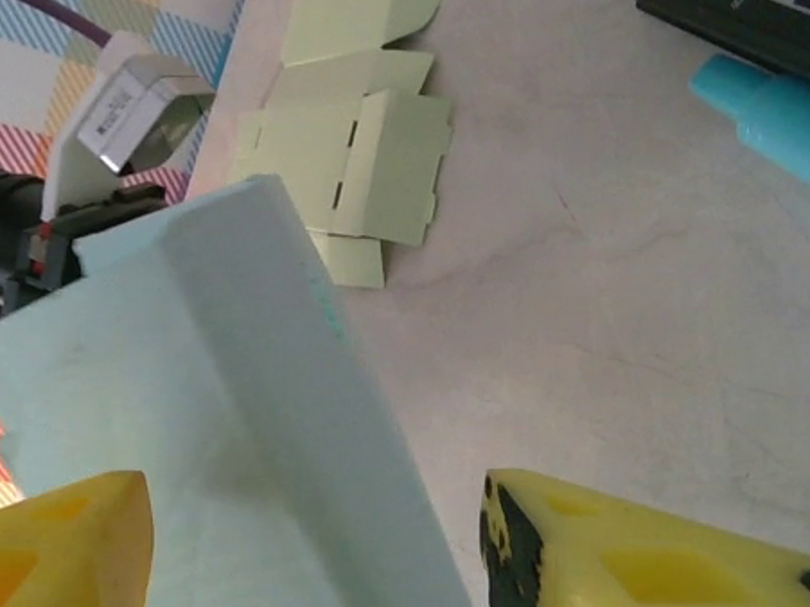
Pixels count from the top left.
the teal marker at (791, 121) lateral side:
right
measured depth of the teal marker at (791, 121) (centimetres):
25.5
